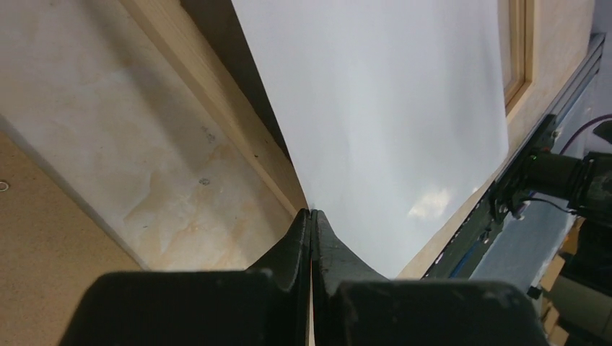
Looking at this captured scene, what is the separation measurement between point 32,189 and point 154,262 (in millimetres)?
65

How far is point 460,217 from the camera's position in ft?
1.31

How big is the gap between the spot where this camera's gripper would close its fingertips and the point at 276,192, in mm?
54

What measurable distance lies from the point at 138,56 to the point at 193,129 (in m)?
0.04

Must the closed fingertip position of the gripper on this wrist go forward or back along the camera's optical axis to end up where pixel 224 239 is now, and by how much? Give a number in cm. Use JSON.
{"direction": "forward", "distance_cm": 3.9}

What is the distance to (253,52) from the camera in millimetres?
159

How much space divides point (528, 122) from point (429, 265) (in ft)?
0.86

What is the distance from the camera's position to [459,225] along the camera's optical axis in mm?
406

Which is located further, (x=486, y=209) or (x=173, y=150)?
(x=486, y=209)

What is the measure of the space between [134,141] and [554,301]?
478.2 centimetres

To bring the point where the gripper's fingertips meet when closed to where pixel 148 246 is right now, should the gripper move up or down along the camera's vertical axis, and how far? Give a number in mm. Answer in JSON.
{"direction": "down", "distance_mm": 19}

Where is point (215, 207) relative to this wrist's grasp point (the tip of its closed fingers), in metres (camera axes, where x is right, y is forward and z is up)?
(-0.055, 0.029, 0.000)

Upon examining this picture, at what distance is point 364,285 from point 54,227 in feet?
0.50

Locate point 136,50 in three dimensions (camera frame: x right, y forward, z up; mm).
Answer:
(-75, 133, 53)

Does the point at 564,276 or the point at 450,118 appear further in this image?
the point at 564,276

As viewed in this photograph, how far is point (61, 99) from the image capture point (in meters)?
0.12

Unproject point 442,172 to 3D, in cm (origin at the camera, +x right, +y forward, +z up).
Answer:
(12.9, 30.6, 0.0)

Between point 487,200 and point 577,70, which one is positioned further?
point 577,70

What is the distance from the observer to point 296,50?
176 millimetres

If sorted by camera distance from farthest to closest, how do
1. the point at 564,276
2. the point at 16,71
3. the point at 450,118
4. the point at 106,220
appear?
the point at 564,276 → the point at 450,118 → the point at 106,220 → the point at 16,71

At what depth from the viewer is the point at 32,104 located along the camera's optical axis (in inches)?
4.62

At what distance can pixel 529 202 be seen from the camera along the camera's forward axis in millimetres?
558

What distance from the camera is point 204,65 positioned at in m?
0.15

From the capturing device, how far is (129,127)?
0.14m

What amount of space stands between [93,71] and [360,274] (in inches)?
5.15

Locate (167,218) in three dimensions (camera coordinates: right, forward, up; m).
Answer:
(-0.075, 0.163, -0.024)

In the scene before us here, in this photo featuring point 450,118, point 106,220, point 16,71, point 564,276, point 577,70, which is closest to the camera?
point 16,71
